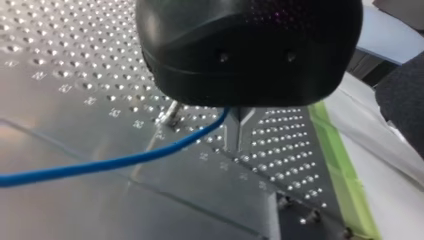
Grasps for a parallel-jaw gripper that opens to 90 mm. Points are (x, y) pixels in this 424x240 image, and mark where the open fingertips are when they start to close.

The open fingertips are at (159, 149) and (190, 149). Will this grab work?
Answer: No

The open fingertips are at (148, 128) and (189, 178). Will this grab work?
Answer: Yes

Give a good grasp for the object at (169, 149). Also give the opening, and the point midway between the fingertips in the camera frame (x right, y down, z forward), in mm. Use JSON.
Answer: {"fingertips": [[157, 138], [180, 166]], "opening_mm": 30, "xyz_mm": [-36, 18, 236]}

